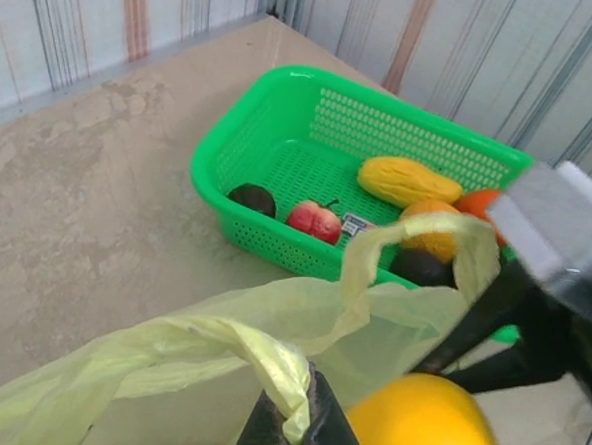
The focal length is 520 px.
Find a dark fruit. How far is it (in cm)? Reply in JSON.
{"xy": [249, 195], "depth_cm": 54.7}
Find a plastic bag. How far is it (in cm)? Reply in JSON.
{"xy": [120, 413], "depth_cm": 43.1}
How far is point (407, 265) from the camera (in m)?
0.532
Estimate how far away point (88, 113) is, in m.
0.659
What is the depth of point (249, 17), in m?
0.909
